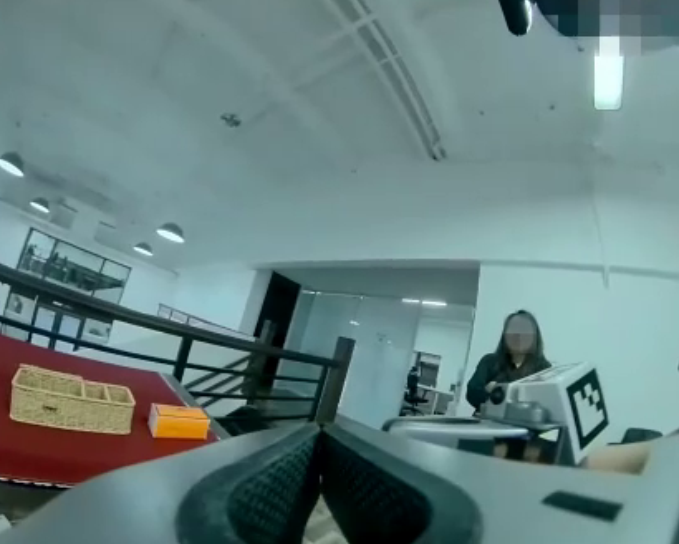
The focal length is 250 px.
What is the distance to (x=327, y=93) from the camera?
8.099 ft

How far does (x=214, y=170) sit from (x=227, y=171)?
253 millimetres

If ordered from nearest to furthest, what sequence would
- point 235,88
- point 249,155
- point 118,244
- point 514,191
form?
point 514,191
point 235,88
point 249,155
point 118,244

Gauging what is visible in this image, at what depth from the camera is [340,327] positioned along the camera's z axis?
16.326 feet

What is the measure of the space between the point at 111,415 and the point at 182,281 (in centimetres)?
645.1

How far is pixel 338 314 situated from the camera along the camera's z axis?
16.804 feet

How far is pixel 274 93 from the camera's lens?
2440 millimetres

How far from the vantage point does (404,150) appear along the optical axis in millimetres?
2948

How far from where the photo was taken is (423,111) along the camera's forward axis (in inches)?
86.17

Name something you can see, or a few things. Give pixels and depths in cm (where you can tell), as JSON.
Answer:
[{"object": "container", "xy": [70, 398]}, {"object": "packet", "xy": [179, 422], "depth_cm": 54.1}]

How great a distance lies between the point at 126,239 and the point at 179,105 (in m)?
4.24

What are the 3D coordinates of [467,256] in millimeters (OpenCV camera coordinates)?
(1163, -156, 2171)

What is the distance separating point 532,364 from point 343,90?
2876 mm

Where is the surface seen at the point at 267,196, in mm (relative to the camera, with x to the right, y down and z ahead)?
(-1270, -1372, 4305)

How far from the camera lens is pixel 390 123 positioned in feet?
8.72

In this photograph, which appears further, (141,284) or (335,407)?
(141,284)

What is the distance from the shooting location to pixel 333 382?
240.1 cm

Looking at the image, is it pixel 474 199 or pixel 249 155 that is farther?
pixel 249 155
